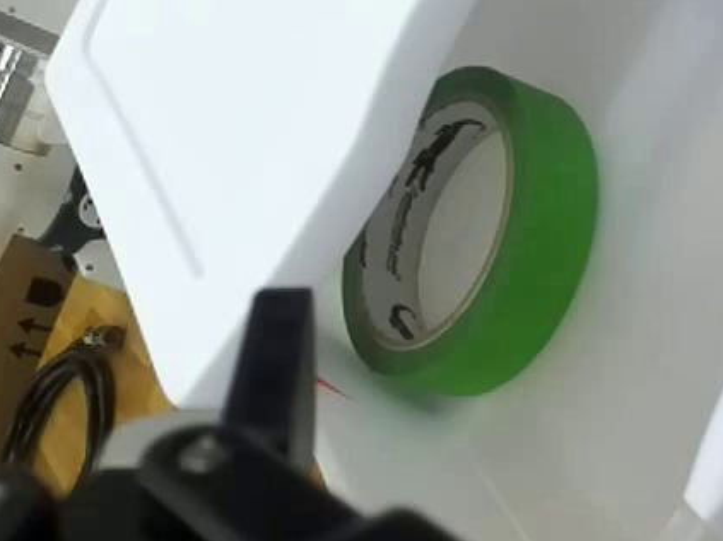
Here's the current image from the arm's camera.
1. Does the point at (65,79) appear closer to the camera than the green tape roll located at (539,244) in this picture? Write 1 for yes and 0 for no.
0
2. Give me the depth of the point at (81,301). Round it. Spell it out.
Sixty-one inches
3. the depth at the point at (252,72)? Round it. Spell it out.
Sixteen inches
